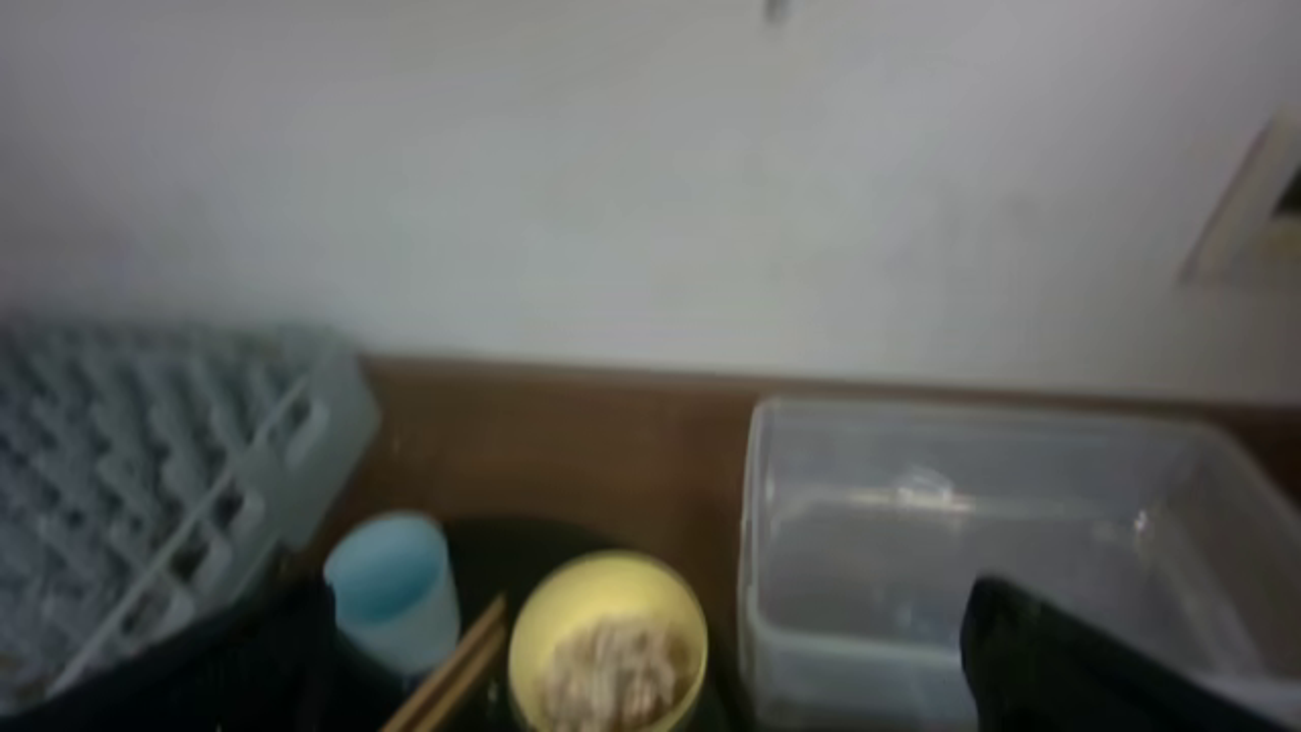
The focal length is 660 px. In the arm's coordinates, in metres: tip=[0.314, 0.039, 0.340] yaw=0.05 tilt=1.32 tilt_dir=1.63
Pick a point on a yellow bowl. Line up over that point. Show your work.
Yellow bowl: pixel (612, 582)
Spot straight below the gripper: below the picture
Error right in the picture ≈ -0.035 m
Error up in the picture ≈ 0.201 m
Picture right, in the arm's axes = (cos(yaw), sin(yaw)) = (cos(0.05), sin(0.05)) = (0.999, 0.050)
Picture up, in the arm's axes = (-sin(yaw), cos(yaw)) = (-0.050, 0.999)
Move = error right · picture right + error up · picture up = -0.035 · (0.999, 0.050) + 0.201 · (-0.050, 0.999) = (-0.045, 0.199) m
New position = tip + move = (0.314, 0.039) + (-0.045, 0.199) = (0.269, 0.238) m
Length of the move = √((-0.045)² + 0.199²) = 0.204 m
Lined up before moving (within 0.02 m)? 0.204 ≥ 0.02, so no
